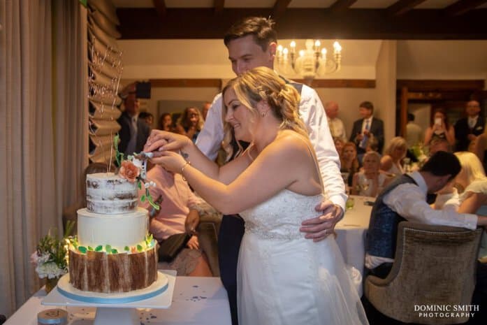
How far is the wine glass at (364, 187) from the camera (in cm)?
445.3
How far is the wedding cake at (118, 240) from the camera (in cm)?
164.0
